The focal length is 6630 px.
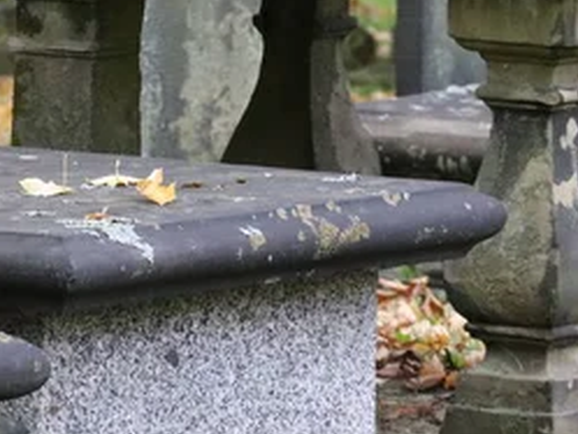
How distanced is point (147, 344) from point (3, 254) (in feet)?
2.26

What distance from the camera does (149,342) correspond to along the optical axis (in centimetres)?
1183

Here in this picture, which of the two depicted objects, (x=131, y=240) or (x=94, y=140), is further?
(x=94, y=140)

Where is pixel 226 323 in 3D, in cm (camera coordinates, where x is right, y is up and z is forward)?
(-11, -19, 1210)

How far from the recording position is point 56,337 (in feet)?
37.8

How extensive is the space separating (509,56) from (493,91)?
0.18 metres

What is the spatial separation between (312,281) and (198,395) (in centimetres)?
50

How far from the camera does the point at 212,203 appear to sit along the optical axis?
12.1 m

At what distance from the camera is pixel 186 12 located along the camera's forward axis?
18.6 meters

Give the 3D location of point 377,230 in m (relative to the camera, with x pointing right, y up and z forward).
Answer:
(0.16, -0.03, 12.22)

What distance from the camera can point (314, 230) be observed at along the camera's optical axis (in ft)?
39.3

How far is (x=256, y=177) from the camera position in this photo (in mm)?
12680

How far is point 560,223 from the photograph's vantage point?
13.3m

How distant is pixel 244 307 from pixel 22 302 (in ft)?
3.38

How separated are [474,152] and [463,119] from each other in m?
0.51

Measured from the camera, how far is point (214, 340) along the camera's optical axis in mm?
12069

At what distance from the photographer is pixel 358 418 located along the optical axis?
1274cm

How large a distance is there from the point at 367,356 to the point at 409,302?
165 inches

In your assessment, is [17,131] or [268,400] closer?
[268,400]

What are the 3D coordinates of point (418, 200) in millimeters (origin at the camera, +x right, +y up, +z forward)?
(244, 31, 12458)

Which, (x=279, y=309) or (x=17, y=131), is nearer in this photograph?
(x=279, y=309)
